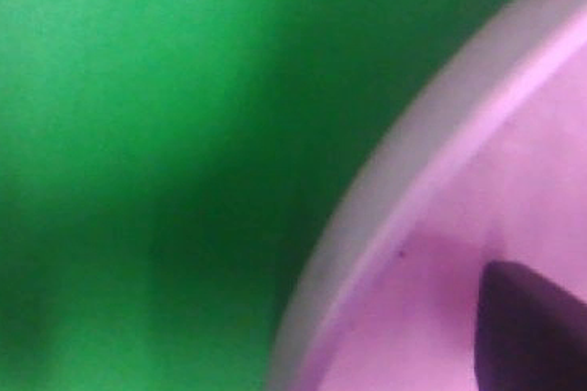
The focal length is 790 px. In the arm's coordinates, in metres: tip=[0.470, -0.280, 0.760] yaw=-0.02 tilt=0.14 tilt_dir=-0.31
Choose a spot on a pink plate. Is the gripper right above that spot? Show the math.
Pink plate: at (517, 153)
Spot straight below the gripper: (198, 320)
Gap right in the picture ≈ 0.043 m
Gap up in the picture ≈ 0.029 m
Picture right, in the arm's axes = (cos(yaw), sin(yaw)) = (cos(-0.02), sin(-0.02)) = (1.000, -0.020)
Picture up, in the arm's axes = (-sin(yaw), cos(yaw)) = (0.020, 1.000)
Move = gap right * picture right + gap up * picture up = 0.043 * (1.000, -0.020) + 0.029 * (0.020, 1.000) = (0.044, 0.028) m
New position = tip + move = (0.470, -0.280) + (0.044, 0.028) = (0.514, -0.252) m
Distance to move = sqrt(0.044^2 + 0.028^2) = 0.052 m
Lined up (within 0.02 m)? 0.052 >= 0.02, so no
